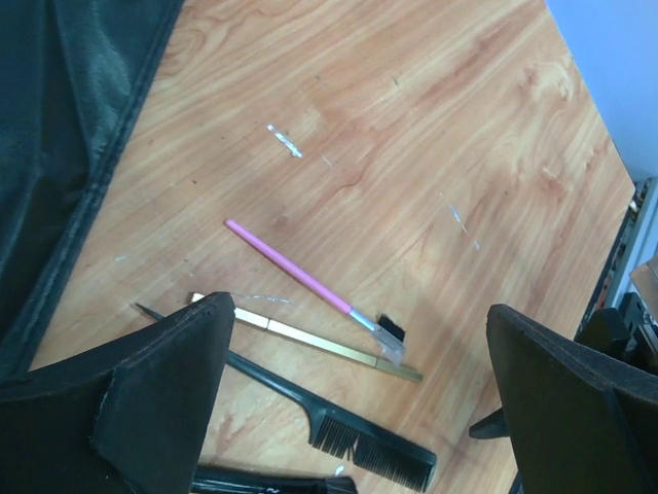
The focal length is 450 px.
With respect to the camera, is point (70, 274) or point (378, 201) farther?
point (378, 201)

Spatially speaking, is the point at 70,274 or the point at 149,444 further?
the point at 70,274

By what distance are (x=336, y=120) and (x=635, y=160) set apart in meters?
0.508

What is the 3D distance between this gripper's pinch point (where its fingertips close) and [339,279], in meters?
0.113

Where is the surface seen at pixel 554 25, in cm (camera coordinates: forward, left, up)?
(45.9, -24.3, 23.9)

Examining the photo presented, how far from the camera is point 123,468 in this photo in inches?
3.31

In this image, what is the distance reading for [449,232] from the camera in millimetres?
320

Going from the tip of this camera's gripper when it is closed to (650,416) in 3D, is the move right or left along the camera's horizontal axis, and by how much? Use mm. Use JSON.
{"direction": "right", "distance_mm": 37}

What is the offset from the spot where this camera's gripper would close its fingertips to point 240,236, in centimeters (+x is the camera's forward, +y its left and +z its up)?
(8.4, 5.5, 2.6)

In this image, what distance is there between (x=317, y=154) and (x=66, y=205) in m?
0.133

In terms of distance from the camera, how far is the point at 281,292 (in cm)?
24.1

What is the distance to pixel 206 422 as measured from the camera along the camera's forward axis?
12.7cm

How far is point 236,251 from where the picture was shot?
23.1cm

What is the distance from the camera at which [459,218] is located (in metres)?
0.328

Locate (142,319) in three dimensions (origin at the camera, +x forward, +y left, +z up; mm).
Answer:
(202, 83, -32)

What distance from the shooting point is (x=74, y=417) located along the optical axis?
0.070 m

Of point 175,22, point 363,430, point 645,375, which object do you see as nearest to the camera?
point 645,375

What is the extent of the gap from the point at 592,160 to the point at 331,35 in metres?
0.341

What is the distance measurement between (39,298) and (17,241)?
0.024 metres

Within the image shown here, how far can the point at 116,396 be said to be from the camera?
8.1 centimetres

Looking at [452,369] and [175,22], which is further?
[452,369]

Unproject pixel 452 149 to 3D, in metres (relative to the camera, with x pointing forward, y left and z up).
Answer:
(0.335, -0.095, 0.075)

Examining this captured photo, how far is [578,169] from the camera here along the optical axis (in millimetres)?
443

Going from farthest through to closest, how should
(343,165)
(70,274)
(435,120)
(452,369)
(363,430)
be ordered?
(435,120) > (452,369) > (343,165) > (363,430) > (70,274)

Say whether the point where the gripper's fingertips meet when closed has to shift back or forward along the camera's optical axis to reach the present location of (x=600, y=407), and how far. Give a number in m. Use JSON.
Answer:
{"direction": "back", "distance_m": 0.075}

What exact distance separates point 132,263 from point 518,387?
167mm

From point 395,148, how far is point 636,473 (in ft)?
0.850
